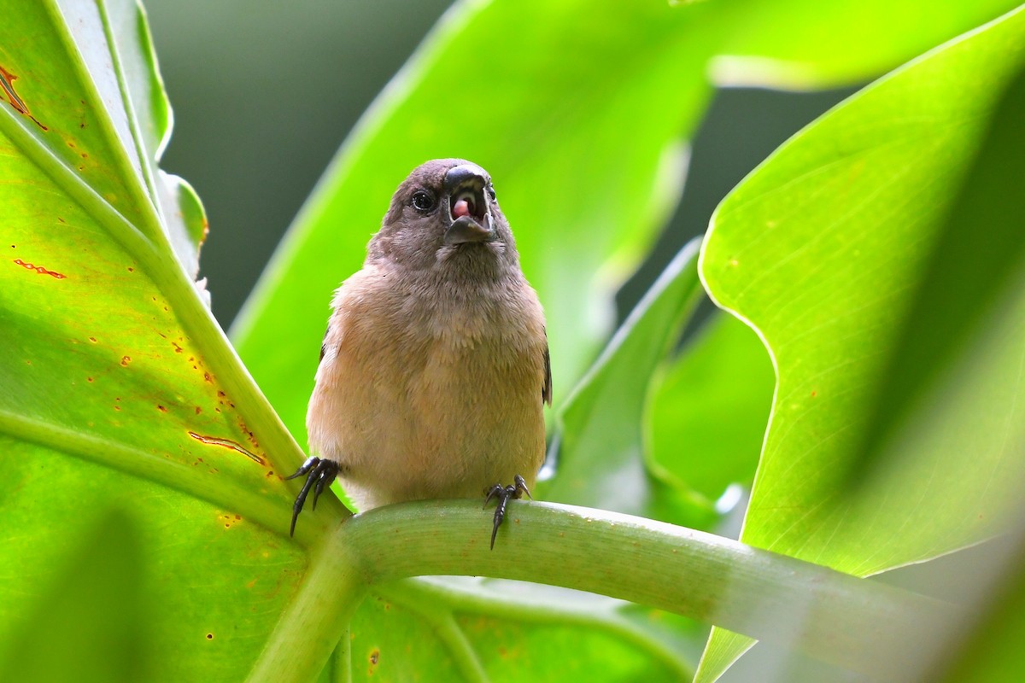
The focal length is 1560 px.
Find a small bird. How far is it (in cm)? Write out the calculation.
Position in the image: (432, 355)
Edges: (411, 499), (460, 159)
Size in the image = √((460 - 411)² + (499 - 159)²) = 344 px
Actual size ≈ 7.2 cm
Distance from the camera = focal length · actual size / size in the image = 1560 · 7.2 / 344 = 32.7 cm
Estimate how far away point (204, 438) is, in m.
0.25
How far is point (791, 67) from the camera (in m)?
0.37
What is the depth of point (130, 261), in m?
0.25
